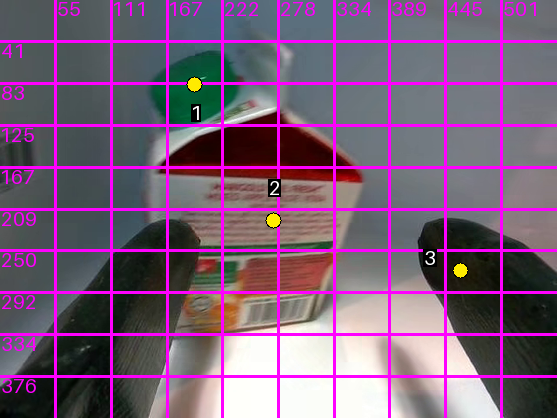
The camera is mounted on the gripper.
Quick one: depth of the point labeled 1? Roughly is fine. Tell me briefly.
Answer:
Around 11 centimetres.
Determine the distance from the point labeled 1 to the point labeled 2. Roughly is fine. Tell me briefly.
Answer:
I'd say 5 centimetres.
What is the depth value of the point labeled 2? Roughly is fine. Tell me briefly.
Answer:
It's about 11 centimetres away.
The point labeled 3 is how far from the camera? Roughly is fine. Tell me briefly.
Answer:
I'd say 8 centimetres.
